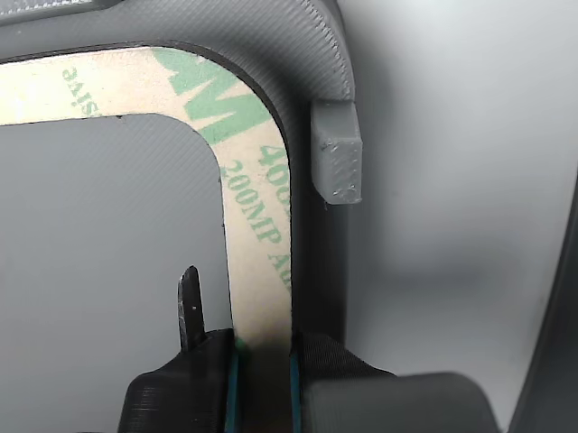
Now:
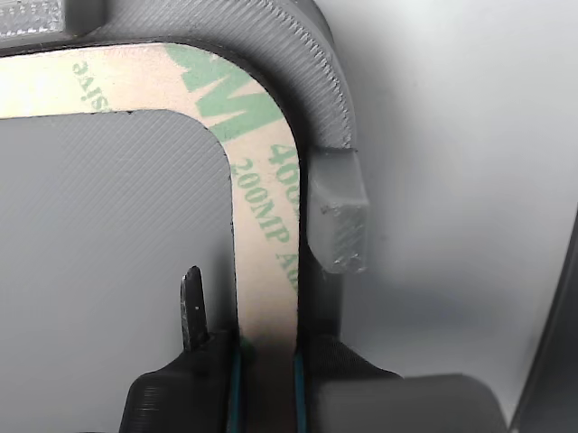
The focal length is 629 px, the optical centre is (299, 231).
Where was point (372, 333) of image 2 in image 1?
[386, 290]
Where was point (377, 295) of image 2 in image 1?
[389, 253]
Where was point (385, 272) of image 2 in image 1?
[396, 231]
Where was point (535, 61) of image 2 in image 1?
[527, 30]
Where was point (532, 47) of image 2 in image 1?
[524, 16]
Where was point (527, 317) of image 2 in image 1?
[535, 275]
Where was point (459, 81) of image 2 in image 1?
[457, 49]
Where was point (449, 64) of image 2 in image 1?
[446, 33]
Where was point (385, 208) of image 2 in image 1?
[393, 169]
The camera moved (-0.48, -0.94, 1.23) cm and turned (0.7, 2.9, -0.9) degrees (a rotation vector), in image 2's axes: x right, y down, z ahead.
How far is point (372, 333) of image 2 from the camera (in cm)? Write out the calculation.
In image 1: (386, 290)
Lens distortion: small
With the camera's turn undone = (386, 290) rotated by (-0.7, -2.9, 0.9) degrees = (353, 299)
Parallax in y = 299 − 333 = -34 px
Pixels from centre = 299 − 231 = 68 px
Depth = (focal length × move down − pixels from centre × move ahead) ÷ parallax = (629 × (-0.94) − 68 × 1.23) ÷ (-34) = (-591.26 − 83.64) ÷ (-34) = -674.9 ÷ (-34) = 19.8 cm
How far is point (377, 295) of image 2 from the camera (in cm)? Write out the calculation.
In image 1: (389, 253)
Lens distortion: small
With the camera's turn undone = (389, 253) rotated by (-0.7, -2.9, 0.9) degrees = (356, 262)
Parallax in y = 262 − 295 = -33 px
Pixels from centre = 262 − 231 = 31 px
Depth = (focal length × move down − pixels from centre × move ahead) ÷ parallax = (629 × (-0.94) − 31 × 1.23) ÷ (-33) = (-591.26 − 38.13) ÷ (-33) = -629.39 ÷ (-33) = 19.1 cm
